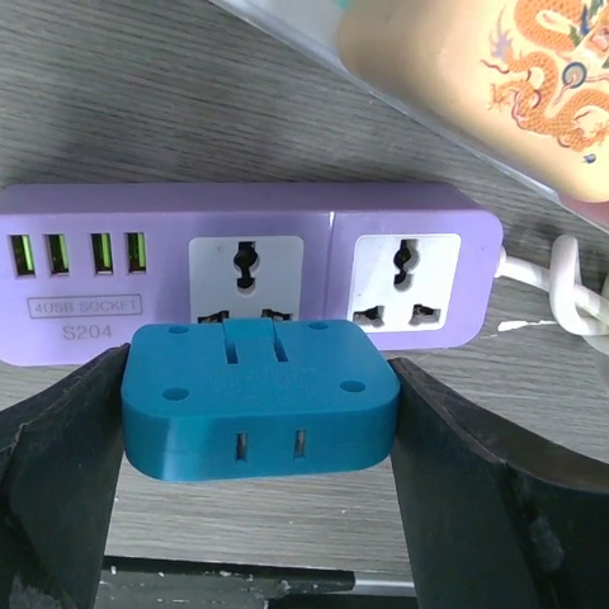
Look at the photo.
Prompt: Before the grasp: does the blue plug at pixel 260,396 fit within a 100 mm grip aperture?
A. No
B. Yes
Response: B.

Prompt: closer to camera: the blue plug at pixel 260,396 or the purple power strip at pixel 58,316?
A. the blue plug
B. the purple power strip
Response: A.

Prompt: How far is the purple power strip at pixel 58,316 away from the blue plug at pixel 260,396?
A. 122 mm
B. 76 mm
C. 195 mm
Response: B.

